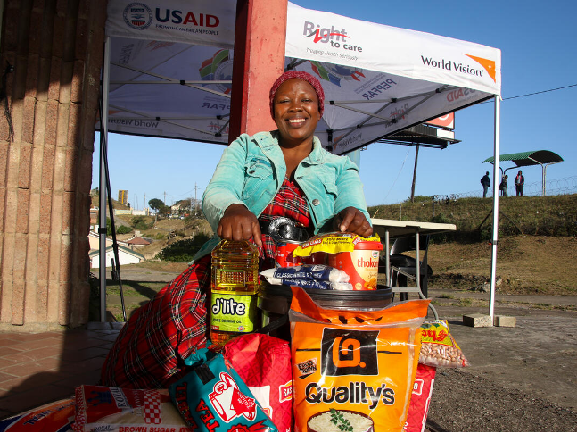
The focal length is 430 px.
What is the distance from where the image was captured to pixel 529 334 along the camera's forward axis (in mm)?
2598

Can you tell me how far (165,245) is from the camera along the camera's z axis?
27.0 metres

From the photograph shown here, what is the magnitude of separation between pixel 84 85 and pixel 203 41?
1.37 meters

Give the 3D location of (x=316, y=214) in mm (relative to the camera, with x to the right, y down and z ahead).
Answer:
(136, -9, 2097)

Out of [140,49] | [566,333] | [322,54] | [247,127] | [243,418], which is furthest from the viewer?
[140,49]

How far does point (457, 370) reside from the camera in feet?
9.11

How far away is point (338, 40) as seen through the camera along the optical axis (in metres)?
4.62

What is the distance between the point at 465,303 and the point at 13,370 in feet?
23.5

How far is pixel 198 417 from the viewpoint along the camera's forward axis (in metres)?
1.36

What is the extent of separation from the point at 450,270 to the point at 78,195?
12.5 metres

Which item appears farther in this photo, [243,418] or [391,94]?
[391,94]

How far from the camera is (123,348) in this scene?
195 centimetres

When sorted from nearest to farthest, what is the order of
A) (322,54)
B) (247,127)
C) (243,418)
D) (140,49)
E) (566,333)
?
(243,418) → (566,333) → (247,127) → (322,54) → (140,49)

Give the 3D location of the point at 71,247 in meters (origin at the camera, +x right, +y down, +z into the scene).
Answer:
(-1.91, 0.28, 3.73)

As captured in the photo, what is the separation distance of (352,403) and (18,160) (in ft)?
11.7

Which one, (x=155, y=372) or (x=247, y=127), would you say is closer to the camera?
(x=155, y=372)

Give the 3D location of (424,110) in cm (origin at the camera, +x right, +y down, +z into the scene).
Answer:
(215, -168, 677)

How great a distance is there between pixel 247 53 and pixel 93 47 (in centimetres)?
159

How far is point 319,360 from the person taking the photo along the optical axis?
4.52 ft

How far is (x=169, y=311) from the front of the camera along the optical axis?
183 centimetres

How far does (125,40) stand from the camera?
600 centimetres

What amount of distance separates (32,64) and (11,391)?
281 cm

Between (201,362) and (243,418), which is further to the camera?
(201,362)
